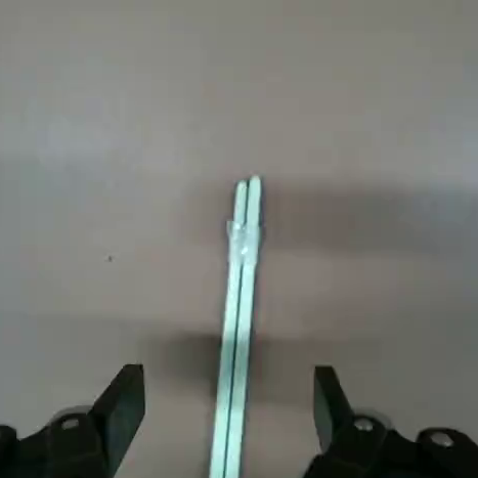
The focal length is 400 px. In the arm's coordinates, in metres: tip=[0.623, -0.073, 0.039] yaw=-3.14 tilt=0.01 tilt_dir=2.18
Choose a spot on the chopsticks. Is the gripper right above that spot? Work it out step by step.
Chopsticks: at (241, 318)
Going straight down, the gripper lands at: (235, 343)
Error right in the picture ≈ 0.003 m
Error up in the picture ≈ 0.013 m
Picture right, in the arm's axes = (cos(yaw), sin(yaw)) = (cos(-3.14), sin(-3.14)) = (-1.000, -0.002)
Picture up, in the arm's axes = (-sin(yaw), cos(yaw)) = (0.002, -1.000)
Move = error right * picture right + error up * picture up = 0.003 * (-1.000, -0.002) + 0.013 * (0.002, -1.000) = (-0.003, -0.013) m
Target = tip + move = (0.623, -0.073) + (-0.003, -0.013) = (0.620, -0.086) m
Length of the move = sqrt((-0.003)^2 + (-0.013)^2) = 0.013 m
Lined up (within 0.02 m)? 0.013 < 0.02, so yes
